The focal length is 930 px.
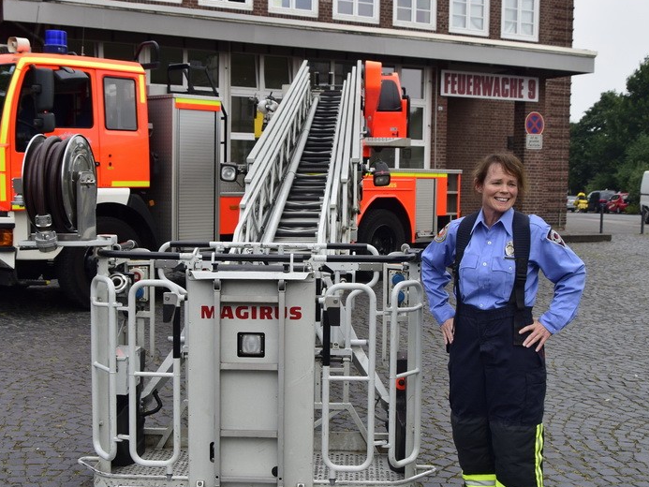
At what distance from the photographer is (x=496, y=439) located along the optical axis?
425 cm

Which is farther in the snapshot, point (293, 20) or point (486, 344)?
point (293, 20)

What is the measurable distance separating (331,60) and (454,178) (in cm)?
699

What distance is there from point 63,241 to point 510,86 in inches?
783

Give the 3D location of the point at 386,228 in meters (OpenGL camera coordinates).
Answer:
(0.94, 0.24, -14.21)

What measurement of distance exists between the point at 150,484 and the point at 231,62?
53.9 ft

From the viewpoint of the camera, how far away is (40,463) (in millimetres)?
5404

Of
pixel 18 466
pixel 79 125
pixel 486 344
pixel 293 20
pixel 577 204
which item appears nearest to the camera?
pixel 486 344

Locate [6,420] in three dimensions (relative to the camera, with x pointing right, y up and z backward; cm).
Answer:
(-216, -120, -626)

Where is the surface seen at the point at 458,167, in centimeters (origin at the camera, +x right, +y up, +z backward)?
(361, 206, -2512)

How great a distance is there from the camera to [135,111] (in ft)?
35.4

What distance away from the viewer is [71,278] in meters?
10.5

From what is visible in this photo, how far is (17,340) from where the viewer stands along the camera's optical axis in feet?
29.6

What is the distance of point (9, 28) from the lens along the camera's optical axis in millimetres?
18161

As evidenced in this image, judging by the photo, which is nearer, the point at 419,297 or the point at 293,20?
the point at 419,297

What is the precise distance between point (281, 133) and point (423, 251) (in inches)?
237

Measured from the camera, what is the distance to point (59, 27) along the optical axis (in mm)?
17921

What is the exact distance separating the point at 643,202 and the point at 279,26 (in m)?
20.5

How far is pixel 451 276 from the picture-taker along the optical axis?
4841 mm

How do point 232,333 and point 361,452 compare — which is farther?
point 361,452

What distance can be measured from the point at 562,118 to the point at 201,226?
17.7 meters

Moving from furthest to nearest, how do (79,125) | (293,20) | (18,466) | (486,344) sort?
(293,20), (79,125), (18,466), (486,344)

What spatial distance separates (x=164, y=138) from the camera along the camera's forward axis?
11.1m
